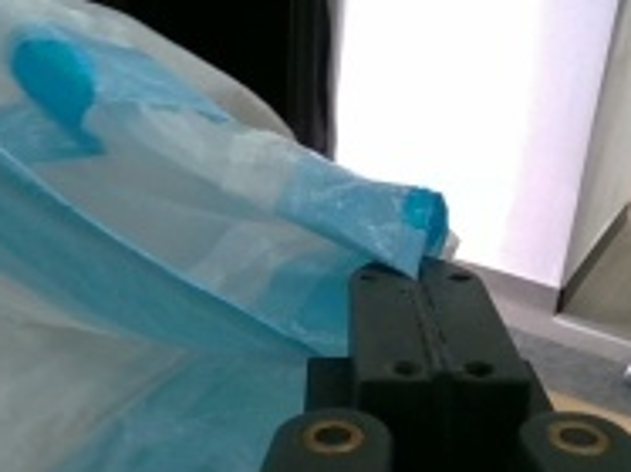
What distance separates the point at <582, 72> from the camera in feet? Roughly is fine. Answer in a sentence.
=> That's 6 ft.
